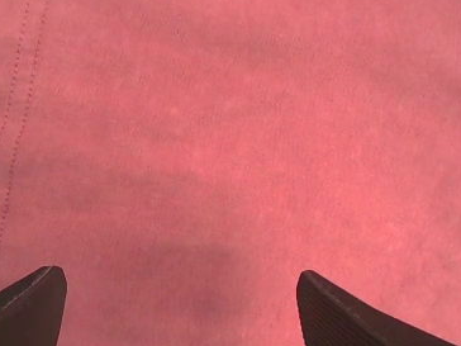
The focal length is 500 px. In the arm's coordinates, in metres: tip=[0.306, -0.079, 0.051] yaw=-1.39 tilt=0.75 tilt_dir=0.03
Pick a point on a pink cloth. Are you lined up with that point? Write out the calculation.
Pink cloth: at (212, 105)
Spot straight below the gripper: (165, 259)
Error right in the image ≈ 0.017 m
Error up in the image ≈ 0.054 m
Image right, in the arm's axes = (cos(yaw), sin(yaw)) = (cos(-1.39), sin(-1.39)) = (0.180, -0.984)
Image up, in the arm's axes = (-sin(yaw), cos(yaw)) = (0.984, 0.180)
Move = error right * image right + error up * image up = 0.017 * (0.180, -0.984) + 0.054 * (0.984, 0.180) = (0.056, -0.007) m
Goal = tip + move = (0.306, -0.079) + (0.056, -0.007) = (0.362, -0.086) m
Distance to move = sqrt(0.056^2 + (-0.007)^2) = 0.056 m
Lined up (within 0.02 m)? 0.056 >= 0.02, so no
